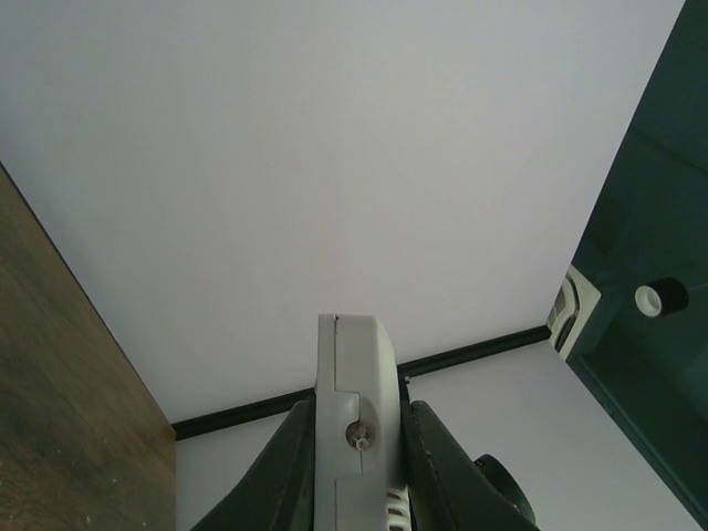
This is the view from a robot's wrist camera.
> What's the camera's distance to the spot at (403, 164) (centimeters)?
The camera is 67.8 centimeters from the spot at (403, 164).
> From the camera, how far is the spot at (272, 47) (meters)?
0.513 meters or so.
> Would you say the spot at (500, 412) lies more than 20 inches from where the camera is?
yes
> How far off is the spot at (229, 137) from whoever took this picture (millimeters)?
568 millimeters from the camera.
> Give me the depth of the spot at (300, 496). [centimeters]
Looks like 6.9 centimeters.
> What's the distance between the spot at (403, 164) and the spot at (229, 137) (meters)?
Around 0.264 meters.
